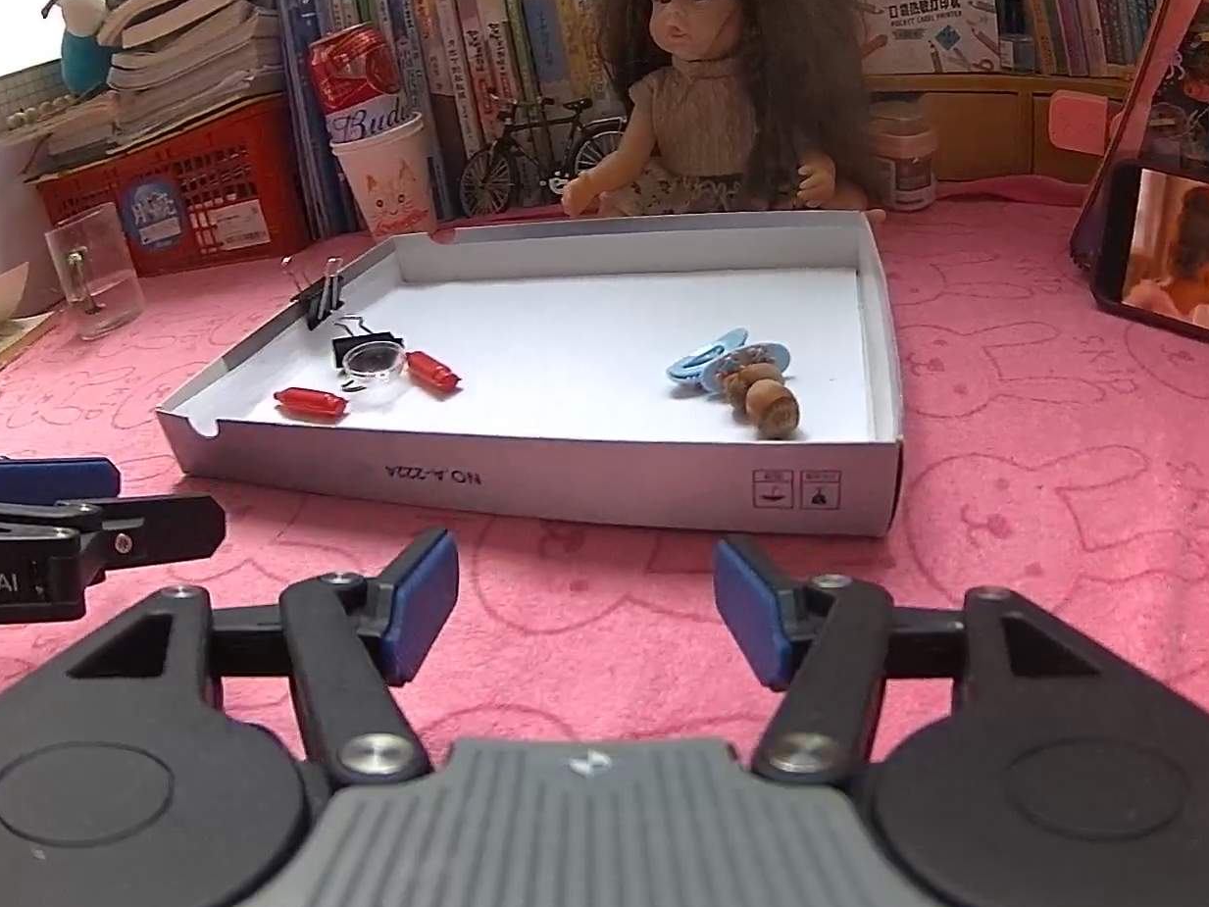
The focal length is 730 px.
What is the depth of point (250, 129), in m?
0.580
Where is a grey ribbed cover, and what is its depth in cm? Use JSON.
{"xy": [528, 879], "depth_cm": 4.2}
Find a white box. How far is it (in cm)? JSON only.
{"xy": [561, 326], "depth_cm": 38.1}
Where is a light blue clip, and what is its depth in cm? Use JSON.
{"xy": [686, 370], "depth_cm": 30.2}
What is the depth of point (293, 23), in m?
0.555
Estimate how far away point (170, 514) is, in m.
0.177
